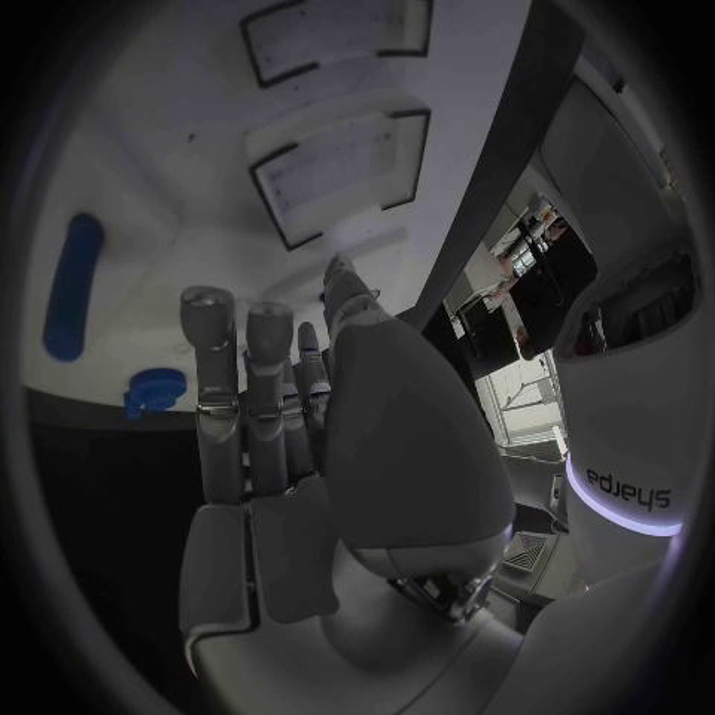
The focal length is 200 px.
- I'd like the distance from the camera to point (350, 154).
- roughly 58 mm
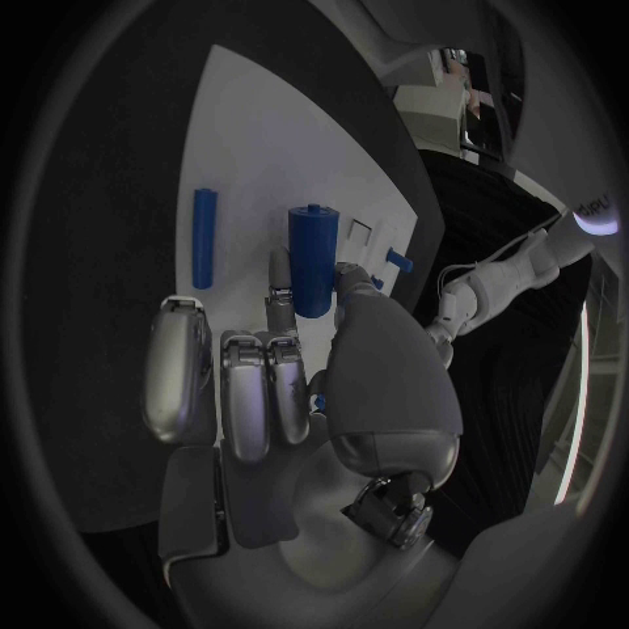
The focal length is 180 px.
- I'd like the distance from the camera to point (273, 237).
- roughly 139 mm
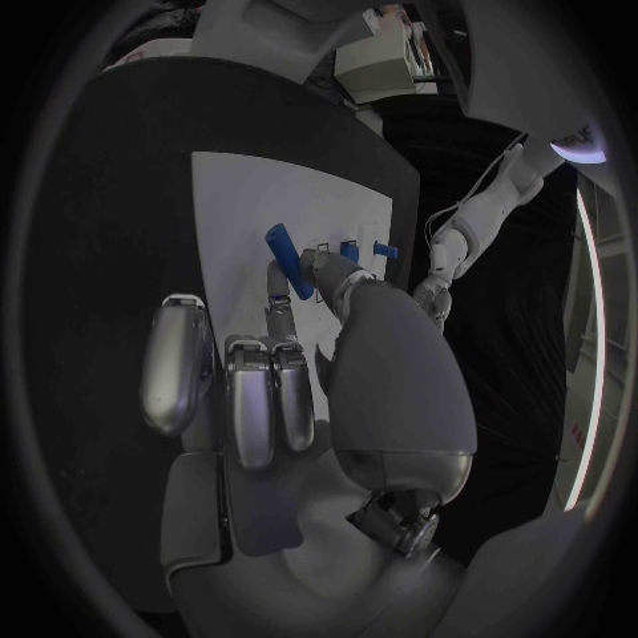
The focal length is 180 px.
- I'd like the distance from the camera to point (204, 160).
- roughly 89 mm
